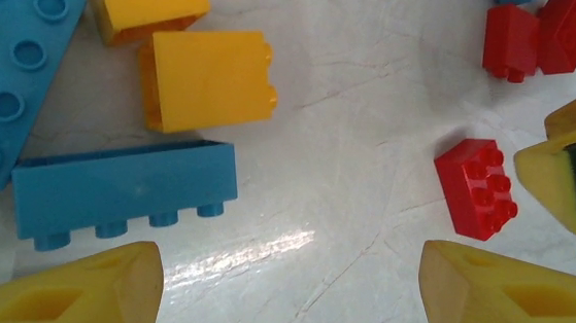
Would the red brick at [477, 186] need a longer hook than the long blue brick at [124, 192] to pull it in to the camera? yes
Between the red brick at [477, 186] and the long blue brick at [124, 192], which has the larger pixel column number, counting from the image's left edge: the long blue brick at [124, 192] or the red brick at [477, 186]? the red brick
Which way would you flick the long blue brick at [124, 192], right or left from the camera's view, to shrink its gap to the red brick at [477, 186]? right
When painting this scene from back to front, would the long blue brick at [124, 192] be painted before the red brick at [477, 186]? no
